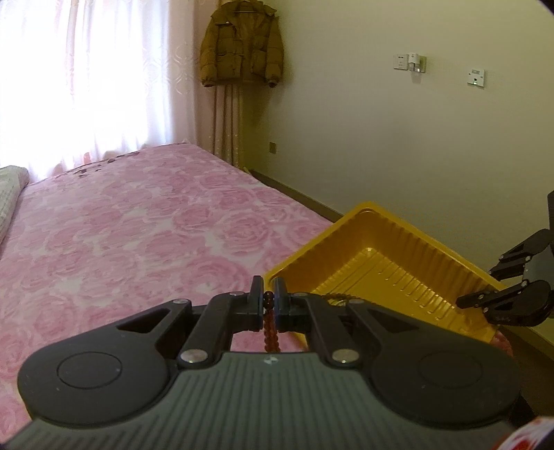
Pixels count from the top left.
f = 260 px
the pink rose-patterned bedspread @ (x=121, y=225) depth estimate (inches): 22.6
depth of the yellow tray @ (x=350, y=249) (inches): 15.3
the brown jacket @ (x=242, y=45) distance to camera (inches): 60.6
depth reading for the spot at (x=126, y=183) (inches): 31.8
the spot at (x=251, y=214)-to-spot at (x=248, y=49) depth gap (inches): 37.4
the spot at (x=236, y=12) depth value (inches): 56.5
